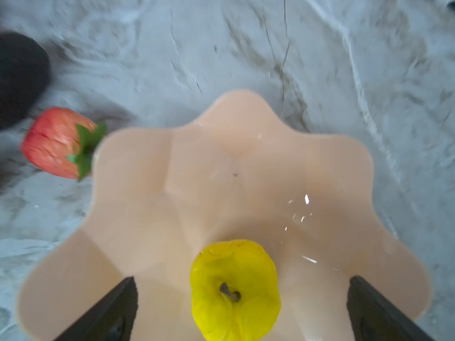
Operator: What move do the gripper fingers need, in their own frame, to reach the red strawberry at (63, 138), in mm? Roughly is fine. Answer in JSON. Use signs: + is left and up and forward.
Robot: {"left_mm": 133, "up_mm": 31, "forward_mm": 92}
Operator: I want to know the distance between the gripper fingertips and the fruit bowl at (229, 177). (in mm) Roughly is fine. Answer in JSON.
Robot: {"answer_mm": 108}
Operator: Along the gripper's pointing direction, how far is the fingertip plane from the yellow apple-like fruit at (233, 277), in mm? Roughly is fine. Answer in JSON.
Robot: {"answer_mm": 32}
